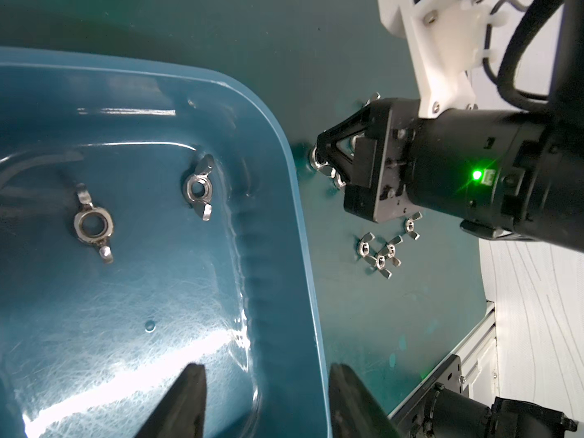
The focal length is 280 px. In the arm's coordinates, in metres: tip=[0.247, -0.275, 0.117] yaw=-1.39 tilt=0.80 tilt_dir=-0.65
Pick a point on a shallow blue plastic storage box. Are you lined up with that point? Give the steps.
Shallow blue plastic storage box: at (299, 243)
Where the gripper would land, going straight down: (172, 315)
Offset right in the picture ≈ 0.057 m
Offset up in the picture ≈ 0.044 m
Picture right, in the arm's axes = (cos(yaw), sin(yaw)) = (cos(-1.39), sin(-1.39)) = (0.180, -0.984)
Picture up, in the arm's axes = (-sin(yaw), cos(yaw)) = (0.984, 0.180)
Move = offset right · picture right + offset up · picture up = 0.057 · (0.180, -0.984) + 0.044 · (0.984, 0.180) = (0.054, -0.048) m
Goal = tip + move = (0.247, -0.275) + (0.054, -0.048) = (0.301, -0.323) m
Distance to move = √(0.054² + (-0.048)²) = 0.072 m
Lined up (within 0.02 m)? 0.072 ≥ 0.02, so no
